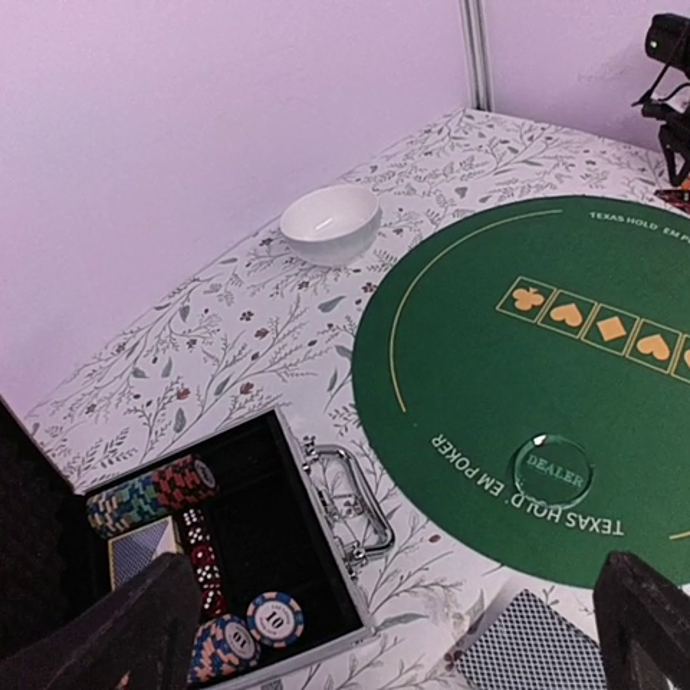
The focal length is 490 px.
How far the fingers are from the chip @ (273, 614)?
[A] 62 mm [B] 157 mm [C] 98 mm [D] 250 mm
[D] 250 mm

